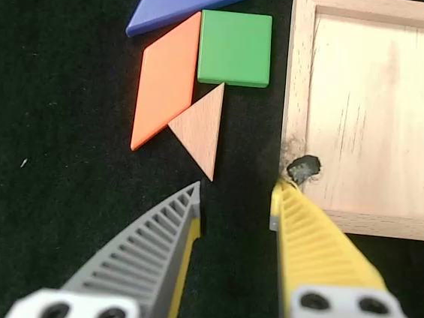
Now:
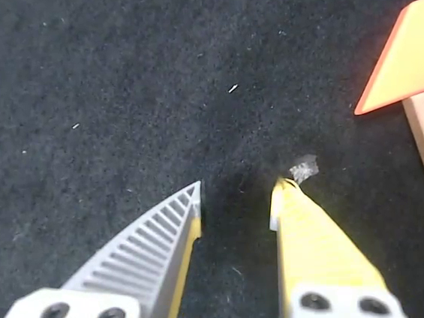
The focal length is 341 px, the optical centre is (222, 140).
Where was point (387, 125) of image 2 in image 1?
[166, 149]
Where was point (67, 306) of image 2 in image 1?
on the gripper
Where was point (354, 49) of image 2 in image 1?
[119, 97]
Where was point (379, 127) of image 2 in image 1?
[160, 153]
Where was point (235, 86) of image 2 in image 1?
[25, 160]
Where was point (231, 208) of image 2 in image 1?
[55, 267]
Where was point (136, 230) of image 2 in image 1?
on the gripper
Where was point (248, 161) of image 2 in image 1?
[58, 221]
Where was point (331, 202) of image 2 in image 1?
hidden
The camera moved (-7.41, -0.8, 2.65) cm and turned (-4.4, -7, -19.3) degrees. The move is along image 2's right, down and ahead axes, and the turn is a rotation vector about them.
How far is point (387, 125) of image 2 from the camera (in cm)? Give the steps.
In image 1: (166, 149)
Lens distortion: small
Without the rotation = (166, 149) rotated by (4.4, 7, 19.3) degrees = (212, 111)
Shift in x = 212 − 387 = -175 px
Pixels from centre = 212 − 222 = -10 px
Depth = (focal length × move right − pixels from centre × move ahead) ÷ shift = (341 × (-7.41) − (-10) × 2.65) ÷ (-175) = (-2526.81 − (-26.5)) ÷ (-175) = -2500.31 ÷ (-175) = 14.3 cm
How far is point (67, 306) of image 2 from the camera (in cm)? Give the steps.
In image 1: it moves with the camera, so can't triangulate
Estimated depth ≈ 7.2 cm
